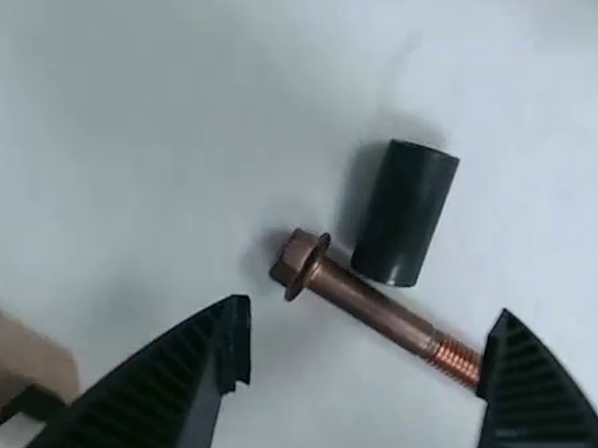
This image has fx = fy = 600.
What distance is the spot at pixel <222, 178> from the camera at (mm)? Around 158 millimetres.
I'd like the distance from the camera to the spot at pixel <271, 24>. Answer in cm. Around 15.0 centimetres.
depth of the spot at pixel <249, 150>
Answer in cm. Around 15.6 centimetres.
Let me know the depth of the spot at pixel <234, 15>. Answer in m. Around 0.150 metres.
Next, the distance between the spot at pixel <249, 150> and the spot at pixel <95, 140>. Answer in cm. Around 4.2 centimetres.
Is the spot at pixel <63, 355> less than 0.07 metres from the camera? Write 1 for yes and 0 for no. 0
